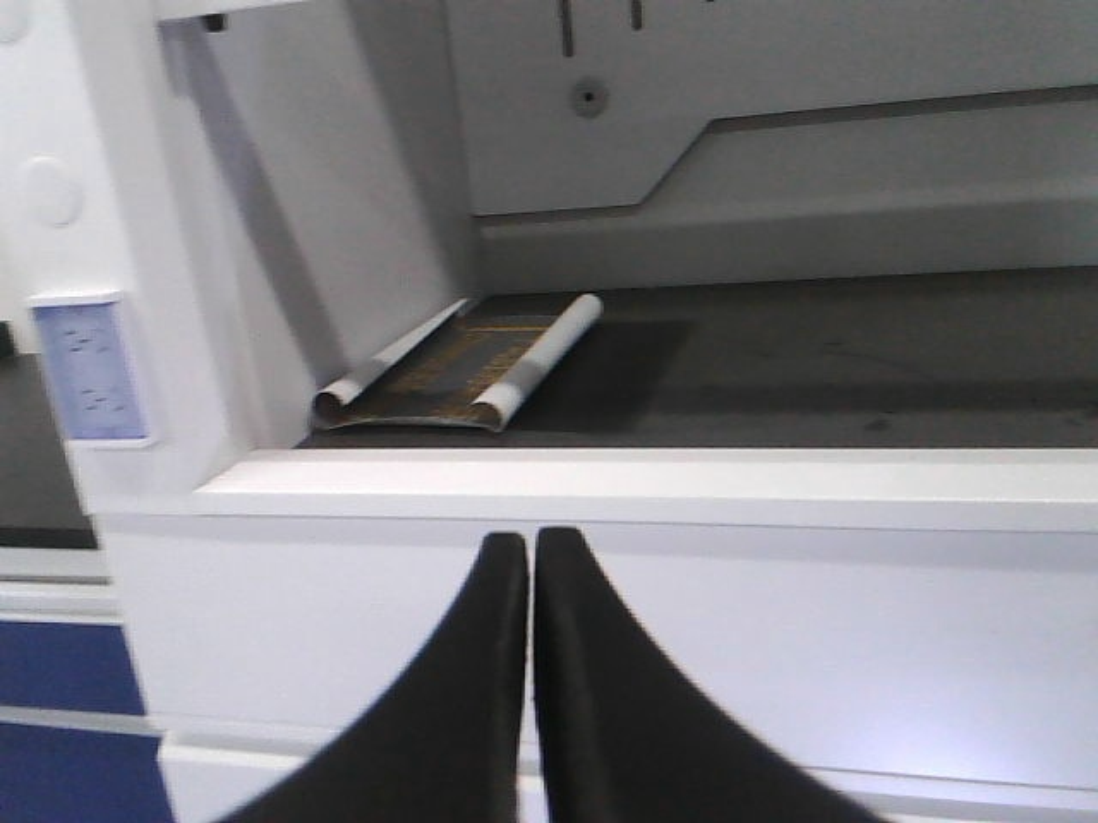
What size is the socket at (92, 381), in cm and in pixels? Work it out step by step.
Real size ≈ 10.6 cm
Edge pixels: (74, 298), (105, 439)
Size in the image = √((105 - 74)² + (439 - 298)²) = 144 px
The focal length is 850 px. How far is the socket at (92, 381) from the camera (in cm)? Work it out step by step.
Distance from the camera = focal length · real size / size in the image = 850 · 10.6 / 144 = 62.6 cm
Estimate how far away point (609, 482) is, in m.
0.56
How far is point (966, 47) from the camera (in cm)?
109.5
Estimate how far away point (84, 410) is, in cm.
61.9
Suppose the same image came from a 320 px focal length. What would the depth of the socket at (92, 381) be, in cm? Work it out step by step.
Distance from the camera = focal length · real size / size in the image = 320 · 10.6 / 144 = 23.6 cm
